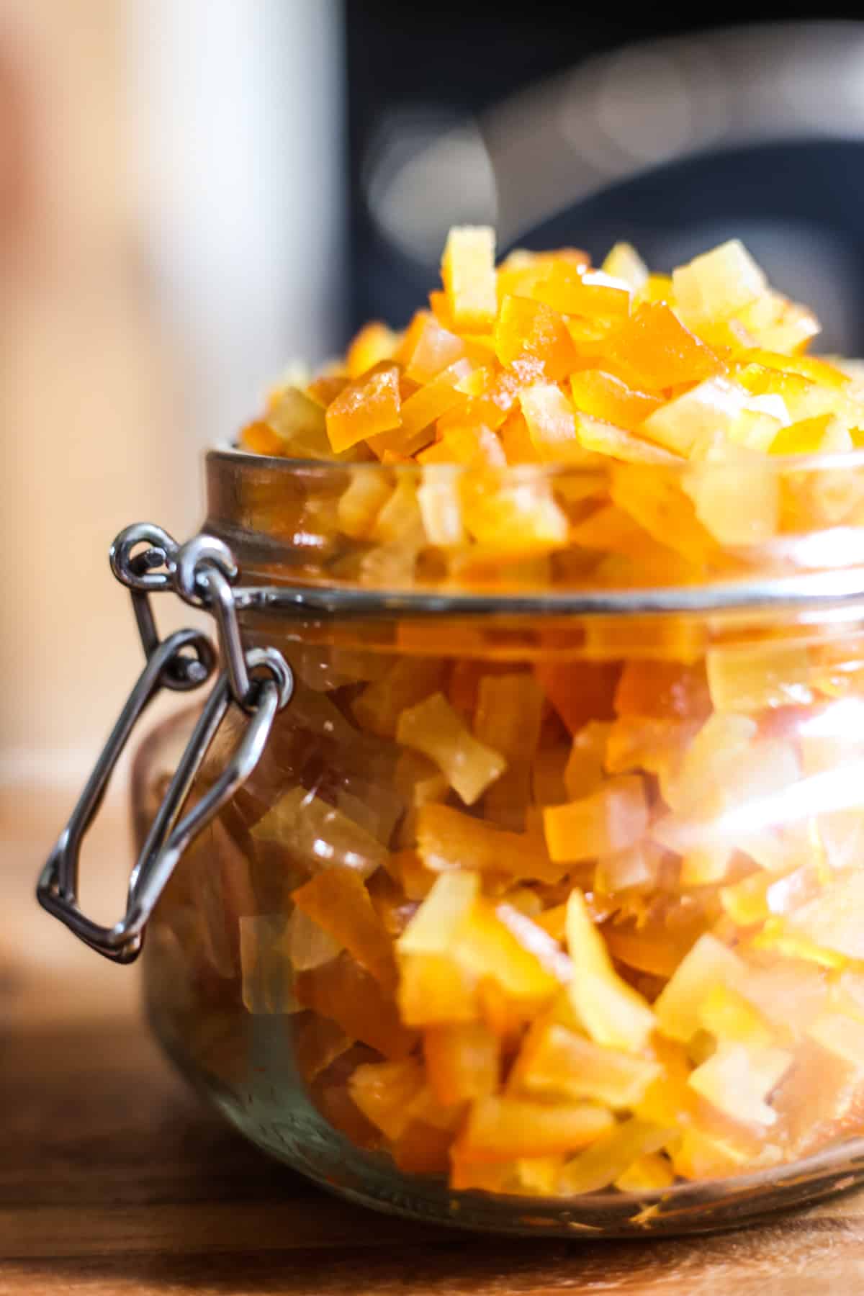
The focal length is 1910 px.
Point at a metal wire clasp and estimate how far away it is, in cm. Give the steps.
Position in the image: (173, 672)
Edges: (110, 955), (219, 543)
Size in pixels = √((219 - 110)² + (955 - 543)²) = 426 px
True size ≈ 5.0 cm
Distance = focal length · true size / size in pixels = 1910 · 5.0 / 426 = 22.4 cm
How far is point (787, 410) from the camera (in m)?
0.228
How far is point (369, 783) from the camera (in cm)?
22.4
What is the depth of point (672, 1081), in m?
0.212
